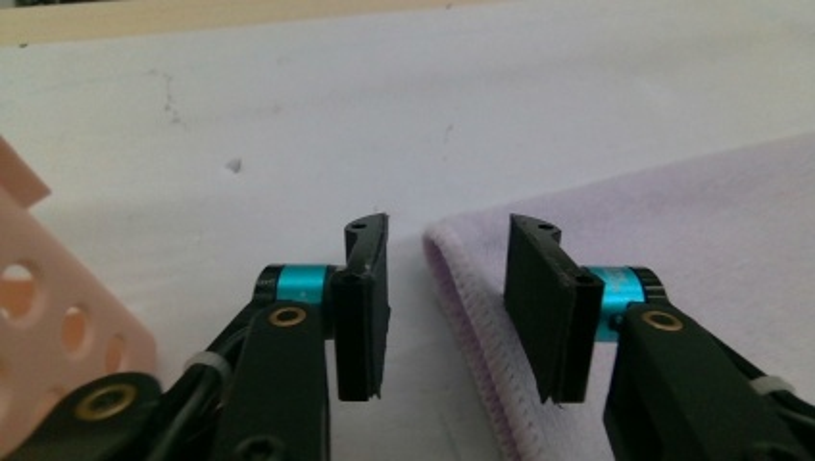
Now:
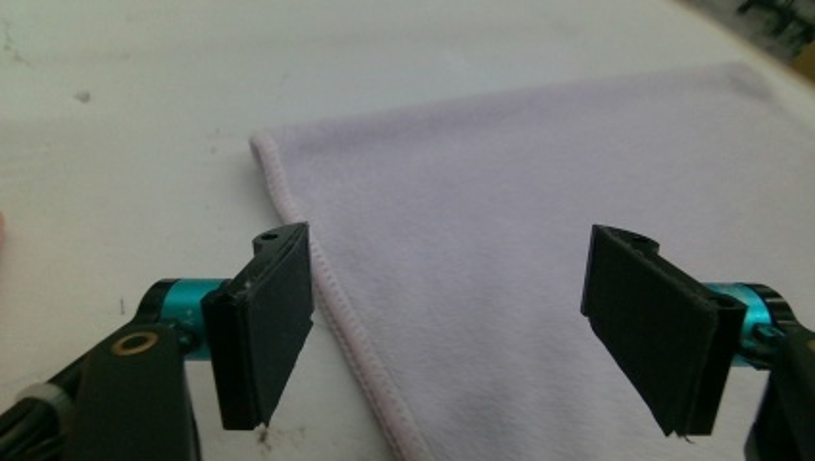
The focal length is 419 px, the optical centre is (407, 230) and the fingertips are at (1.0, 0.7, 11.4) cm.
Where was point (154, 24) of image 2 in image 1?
[305, 66]
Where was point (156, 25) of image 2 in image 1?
[307, 68]
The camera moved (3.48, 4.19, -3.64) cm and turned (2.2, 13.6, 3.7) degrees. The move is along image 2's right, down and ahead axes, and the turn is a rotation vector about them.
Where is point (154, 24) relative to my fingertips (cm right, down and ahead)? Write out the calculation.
Same point in image 1: (305, 66)
Lens distortion: small
Without the rotation = (305, 66) rotated by (-2.2, -13.6, -3.7) degrees = (182, 81)
Shift in y = 81 - 24 = 57 px
Pixels from centre = 81 - 230 = -149 px
Depth = (focal length * move down - pixels from centre * move ahead) / shift = (419 * 4.19 - (-149) * (-3.64)) / 57 = (1755.61 - 542.36) / 57 = 1213.25 / 57 = 21.3 cm
Right of the camera: about -13.0 cm
Down from the camera: about -10.7 cm
Offset = (right, down, depth) - fingertips = (-13.0, -10.7, 21.3) - (1.0, 0.7, 11.4) = (-14.0, -11.4, 9.9) cm
Between the fingers? no
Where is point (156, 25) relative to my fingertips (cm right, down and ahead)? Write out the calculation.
Same point in image 1: (307, 68)
Lens distortion: small
Without the rotation = (307, 68) rotated by (-2.2, -13.6, -3.7) degrees = (185, 83)
Shift in y = 83 - 25 = 58 px
Pixels from centre = 83 - 230 = -147 px
Depth = (focal length * move down - pixels from centre * move ahead) / shift = (419 * 4.19 - (-147) * (-3.64)) / 58 = (1755.61 - 535.08) / 58 = 1220.53 / 58 = 21.0 cm
Right of the camera: about -12.8 cm
Down from the camera: about -10.4 cm
Offset = (right, down, depth) - fingertips = (-12.8, -10.4, 21.0) - (1.0, 0.7, 11.4) = (-13.8, -11.1, 9.6) cm
Between the fingers? no
